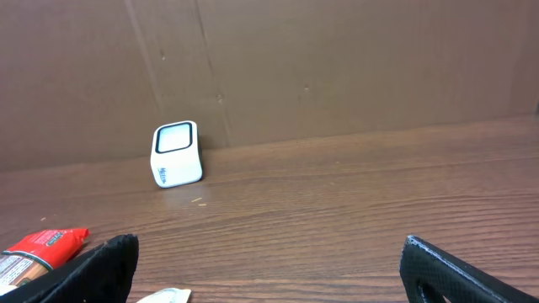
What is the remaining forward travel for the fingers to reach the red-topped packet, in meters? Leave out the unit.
0.192
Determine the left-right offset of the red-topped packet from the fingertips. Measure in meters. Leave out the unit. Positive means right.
-0.292
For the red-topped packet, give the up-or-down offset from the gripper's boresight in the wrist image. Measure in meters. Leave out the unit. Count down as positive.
0.195
